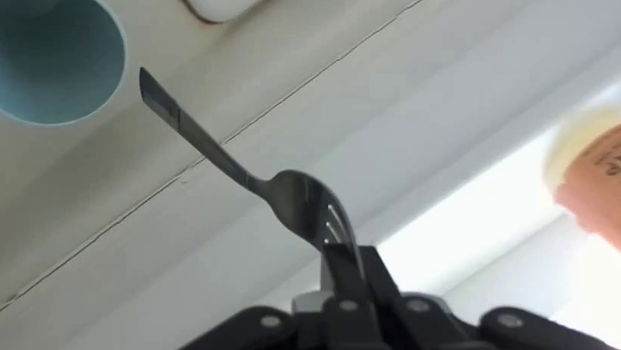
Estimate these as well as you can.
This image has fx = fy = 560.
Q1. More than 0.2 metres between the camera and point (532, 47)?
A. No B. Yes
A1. B

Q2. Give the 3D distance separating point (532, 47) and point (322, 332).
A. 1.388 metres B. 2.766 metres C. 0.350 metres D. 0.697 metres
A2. C

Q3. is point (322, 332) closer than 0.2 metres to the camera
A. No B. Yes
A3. B

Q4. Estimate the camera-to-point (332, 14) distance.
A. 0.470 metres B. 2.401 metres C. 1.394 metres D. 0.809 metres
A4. A

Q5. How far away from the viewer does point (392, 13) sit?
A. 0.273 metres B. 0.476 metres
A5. B

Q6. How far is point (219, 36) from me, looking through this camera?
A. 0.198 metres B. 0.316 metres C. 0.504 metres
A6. C

